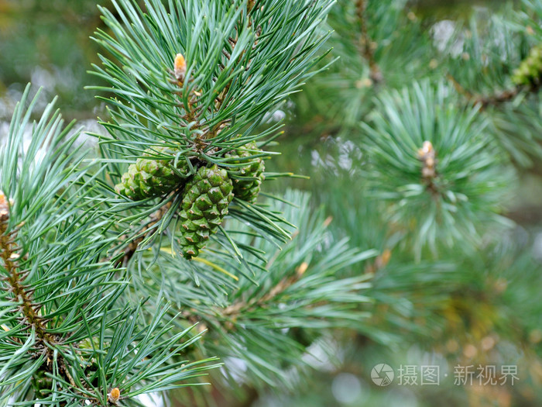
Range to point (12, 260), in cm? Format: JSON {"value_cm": 29.7}
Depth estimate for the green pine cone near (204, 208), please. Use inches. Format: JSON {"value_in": 12.7}
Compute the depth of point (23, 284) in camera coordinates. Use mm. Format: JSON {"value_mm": 305}
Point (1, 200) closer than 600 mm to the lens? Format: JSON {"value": true}
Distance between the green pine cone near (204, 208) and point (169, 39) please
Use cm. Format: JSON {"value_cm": 7.4}
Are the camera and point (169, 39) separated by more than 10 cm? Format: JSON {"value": true}
